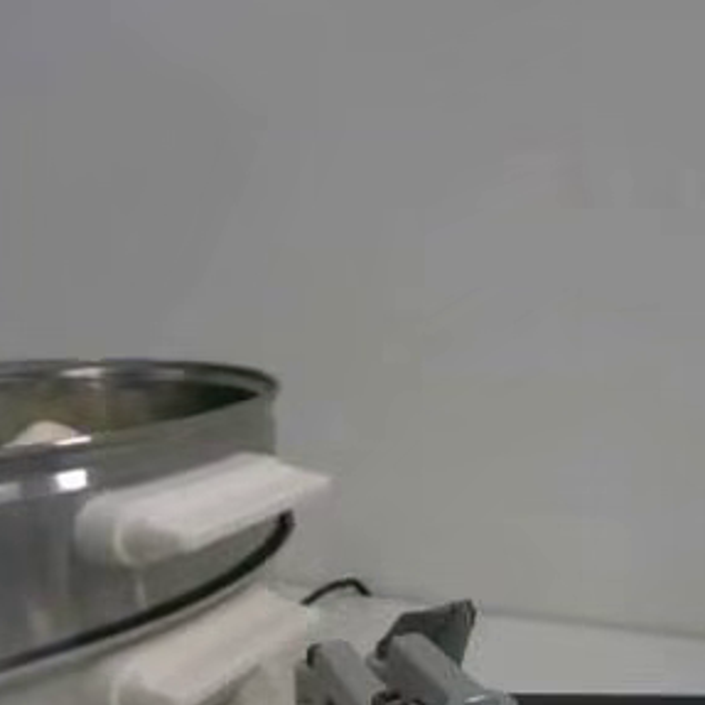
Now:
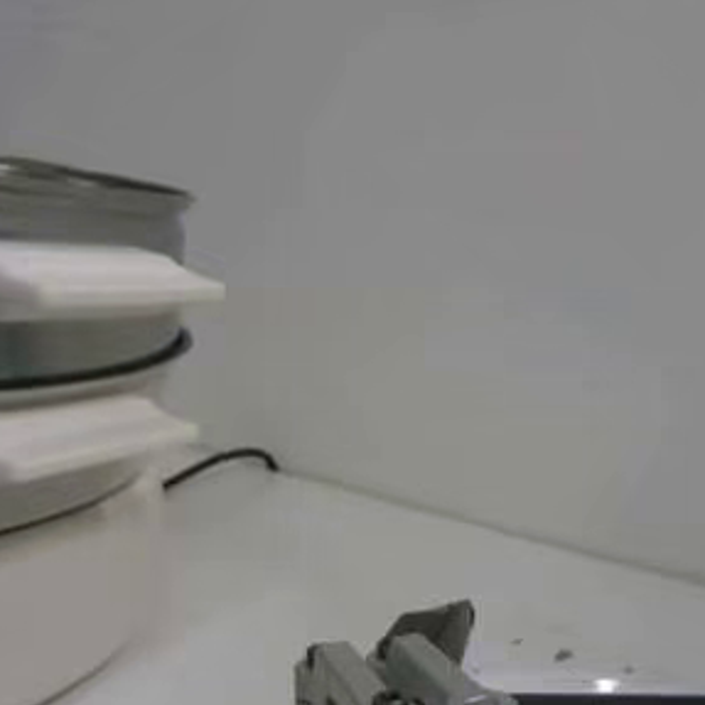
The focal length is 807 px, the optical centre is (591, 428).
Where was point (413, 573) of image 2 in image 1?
[522, 686]
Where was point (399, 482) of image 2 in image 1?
[488, 589]
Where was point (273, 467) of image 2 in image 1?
[365, 593]
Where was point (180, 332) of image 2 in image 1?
[281, 510]
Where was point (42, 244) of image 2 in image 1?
[165, 478]
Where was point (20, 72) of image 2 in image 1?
[80, 257]
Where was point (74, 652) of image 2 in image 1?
out of view
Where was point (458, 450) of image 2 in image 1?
[541, 551]
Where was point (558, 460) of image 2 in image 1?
[641, 547]
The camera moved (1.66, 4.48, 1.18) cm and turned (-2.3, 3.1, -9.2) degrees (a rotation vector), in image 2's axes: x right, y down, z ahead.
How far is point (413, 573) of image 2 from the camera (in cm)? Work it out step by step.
Match in image 1: (522, 686)
Lens distortion: small
With the camera's turn undone = (522, 686) rotated by (2.3, -3.1, 9.2) degrees = (441, 635)
Shift in y = 635 - 573 = 62 px
Pixels from centre = 635 - 428 = 207 px
Depth = (focal length * move down - pixels from centre * move ahead) / shift = (807 * 4.48 - 207 * 1.18) / 62 = (3615.36 - 244.26) / 62 = 3371.1 / 62 = 54.4 cm
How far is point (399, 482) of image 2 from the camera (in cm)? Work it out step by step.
Match in image 1: (488, 589)
Lens distortion: small
With the camera's turn undone = (488, 589) rotated by (2.3, -3.1, 9.2) degrees = (422, 535)
Shift in y = 535 - 482 = 53 px
Pixels from centre = 535 - 428 = 107 px
Depth = (focal length * move down - pixels from centre * move ahead) / shift = (807 * 4.48 - 107 * 1.18) / 53 = (3615.36 - 126.26) / 53 = 3489.1 / 53 = 65.8 cm
